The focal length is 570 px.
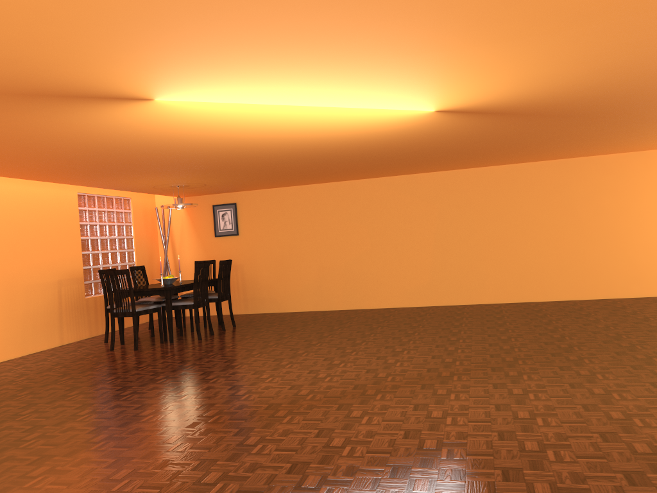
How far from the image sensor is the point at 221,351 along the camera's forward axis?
5167 millimetres

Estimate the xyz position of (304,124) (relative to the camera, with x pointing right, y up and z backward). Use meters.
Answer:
(-0.16, 0.82, -3.80)

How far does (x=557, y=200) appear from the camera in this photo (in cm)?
691

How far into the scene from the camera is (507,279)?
279 inches

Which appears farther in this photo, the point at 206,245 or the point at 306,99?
the point at 206,245

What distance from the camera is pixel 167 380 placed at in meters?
4.14

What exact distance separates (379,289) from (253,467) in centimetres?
522

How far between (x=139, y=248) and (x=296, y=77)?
5704mm

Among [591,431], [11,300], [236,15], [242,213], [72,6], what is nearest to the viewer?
[72,6]

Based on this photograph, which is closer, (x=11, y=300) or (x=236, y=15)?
(x=236, y=15)

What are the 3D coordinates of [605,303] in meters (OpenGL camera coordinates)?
(3.11, -0.64, -6.39)

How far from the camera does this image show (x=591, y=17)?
2.22 m

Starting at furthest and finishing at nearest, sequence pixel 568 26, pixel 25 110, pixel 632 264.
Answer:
pixel 632 264, pixel 25 110, pixel 568 26

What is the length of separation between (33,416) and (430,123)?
127 inches

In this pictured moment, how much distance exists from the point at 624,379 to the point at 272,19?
279 centimetres

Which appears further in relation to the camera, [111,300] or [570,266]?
[570,266]

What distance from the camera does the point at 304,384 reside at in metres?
3.71

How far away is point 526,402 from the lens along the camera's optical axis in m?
2.98

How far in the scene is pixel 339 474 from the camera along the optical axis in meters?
2.24

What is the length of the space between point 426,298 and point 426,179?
153 centimetres

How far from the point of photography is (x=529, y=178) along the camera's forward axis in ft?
22.9

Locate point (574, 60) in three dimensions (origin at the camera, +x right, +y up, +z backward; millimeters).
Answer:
(1200, 909, -2776)

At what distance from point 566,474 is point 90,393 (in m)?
3.10
